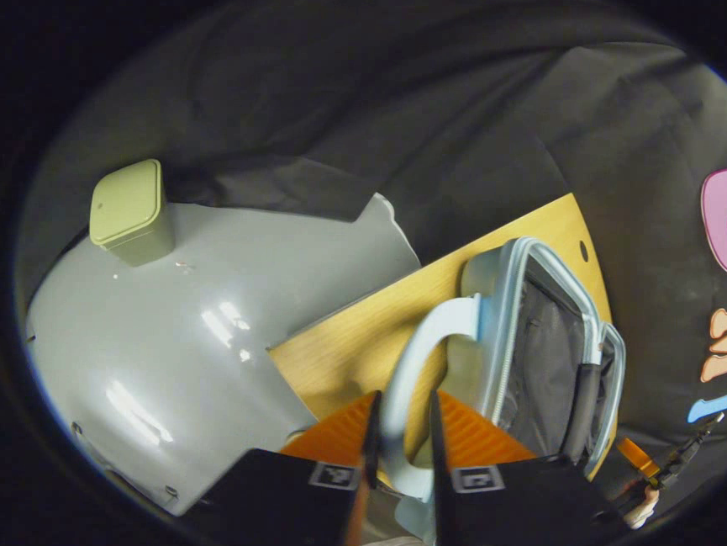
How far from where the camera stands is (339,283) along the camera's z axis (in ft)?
3.036

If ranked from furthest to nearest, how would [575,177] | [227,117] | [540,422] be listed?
[575,177] → [227,117] → [540,422]

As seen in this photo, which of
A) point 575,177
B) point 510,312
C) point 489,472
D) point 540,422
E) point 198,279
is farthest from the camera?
point 198,279

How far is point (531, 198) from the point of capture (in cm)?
62.5

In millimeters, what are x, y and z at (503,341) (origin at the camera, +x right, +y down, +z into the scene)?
(75, 43, 127)

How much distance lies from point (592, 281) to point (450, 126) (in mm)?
613

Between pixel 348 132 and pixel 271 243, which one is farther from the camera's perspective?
pixel 271 243

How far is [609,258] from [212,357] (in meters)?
1.154

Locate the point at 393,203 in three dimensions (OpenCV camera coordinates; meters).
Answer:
(0.114, -0.321, 1.049)

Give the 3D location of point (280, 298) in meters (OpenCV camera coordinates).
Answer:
(-0.263, 0.086, 0.813)

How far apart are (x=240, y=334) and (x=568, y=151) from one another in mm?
1073

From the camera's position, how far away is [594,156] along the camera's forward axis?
1.359 feet

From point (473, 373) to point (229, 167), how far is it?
0.726 meters

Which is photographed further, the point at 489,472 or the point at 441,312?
the point at 441,312

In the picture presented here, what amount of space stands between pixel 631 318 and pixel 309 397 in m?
0.826

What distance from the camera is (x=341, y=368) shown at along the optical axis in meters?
0.147

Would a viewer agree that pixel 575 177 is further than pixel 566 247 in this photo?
Yes

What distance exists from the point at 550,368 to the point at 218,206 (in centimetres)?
89.7

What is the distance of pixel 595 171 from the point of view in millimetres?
433

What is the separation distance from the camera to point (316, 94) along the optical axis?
42.0 centimetres

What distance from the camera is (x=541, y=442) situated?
0.520ft

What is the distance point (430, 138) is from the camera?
0.700 m

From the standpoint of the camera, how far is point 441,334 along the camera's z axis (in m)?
0.128
